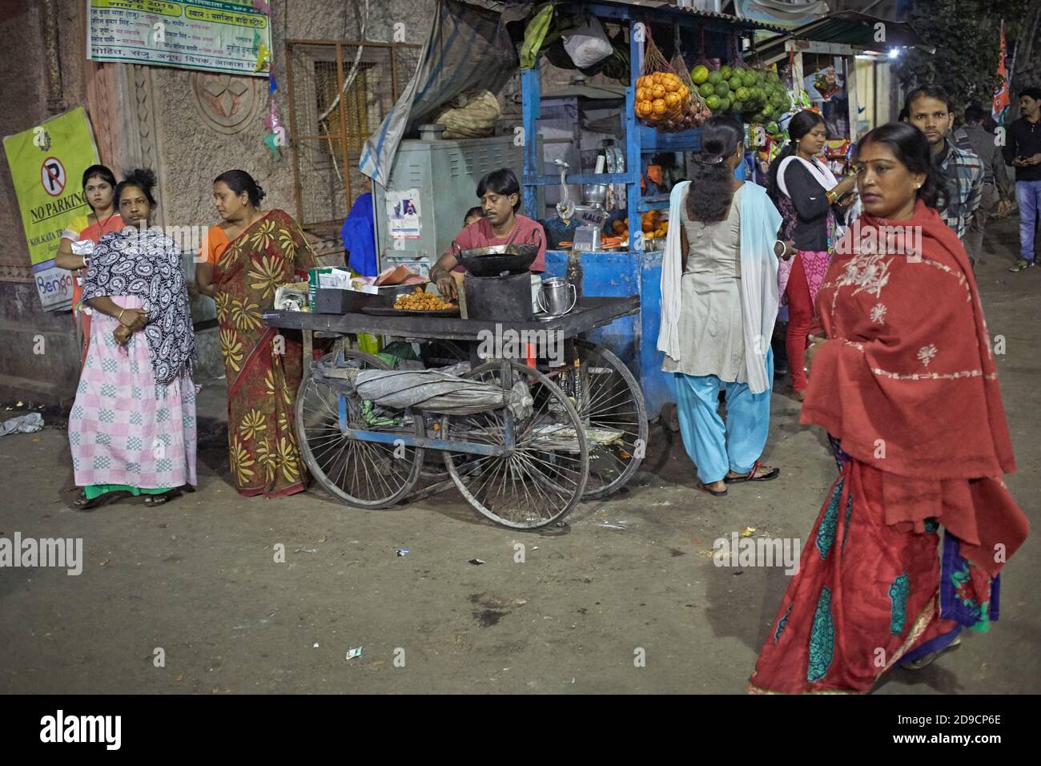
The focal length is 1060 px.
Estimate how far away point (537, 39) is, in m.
6.348
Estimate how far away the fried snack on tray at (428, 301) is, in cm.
538.3
